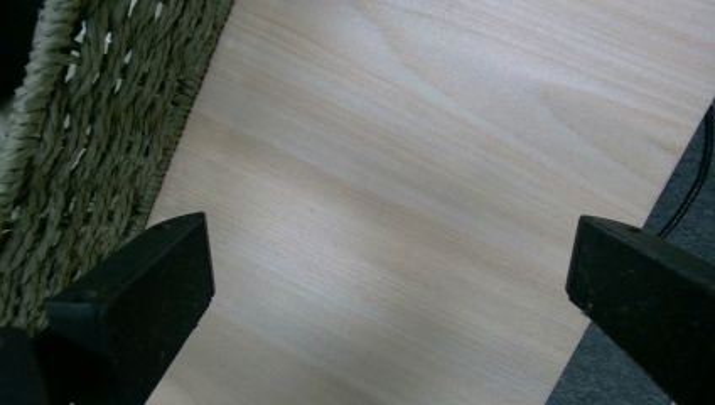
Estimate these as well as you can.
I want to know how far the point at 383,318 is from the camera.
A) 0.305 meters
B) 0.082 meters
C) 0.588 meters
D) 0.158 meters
D
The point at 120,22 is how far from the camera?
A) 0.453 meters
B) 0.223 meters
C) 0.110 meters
C
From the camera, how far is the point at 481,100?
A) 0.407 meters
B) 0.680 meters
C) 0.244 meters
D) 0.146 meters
D
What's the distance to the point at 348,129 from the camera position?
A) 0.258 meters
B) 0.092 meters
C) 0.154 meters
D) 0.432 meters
C
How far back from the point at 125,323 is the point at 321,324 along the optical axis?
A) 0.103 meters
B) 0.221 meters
A
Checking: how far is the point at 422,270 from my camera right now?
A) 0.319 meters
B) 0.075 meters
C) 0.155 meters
C
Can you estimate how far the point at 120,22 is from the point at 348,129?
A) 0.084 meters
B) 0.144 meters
A
